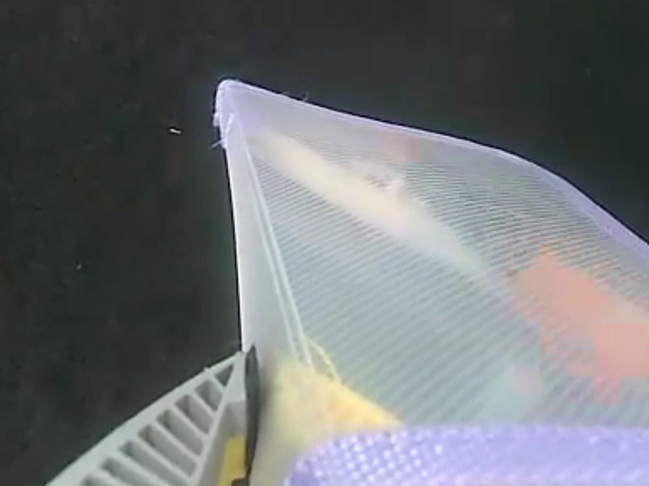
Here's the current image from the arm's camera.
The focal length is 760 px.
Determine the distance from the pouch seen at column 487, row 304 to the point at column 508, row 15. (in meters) They're about 0.136 m apart.
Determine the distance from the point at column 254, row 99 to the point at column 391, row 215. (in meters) They're about 0.072 m apart.
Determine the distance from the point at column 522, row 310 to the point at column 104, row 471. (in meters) They're about 0.143 m apart.
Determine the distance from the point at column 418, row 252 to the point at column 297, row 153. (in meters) They're about 0.054 m apart.
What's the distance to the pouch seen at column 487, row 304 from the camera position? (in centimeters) Somewhere near 21.1 cm.
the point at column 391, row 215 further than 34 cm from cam no
